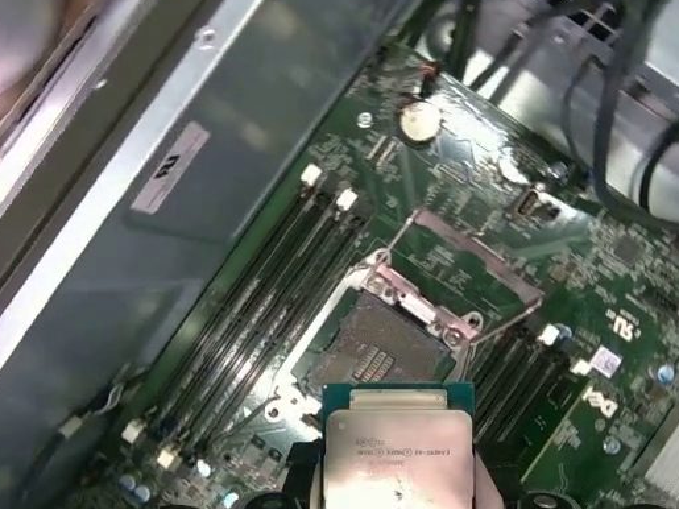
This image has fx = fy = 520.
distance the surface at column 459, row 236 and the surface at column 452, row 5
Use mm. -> 128 mm
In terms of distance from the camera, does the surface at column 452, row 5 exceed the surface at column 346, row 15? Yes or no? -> Yes
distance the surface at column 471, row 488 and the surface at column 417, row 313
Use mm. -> 118 mm
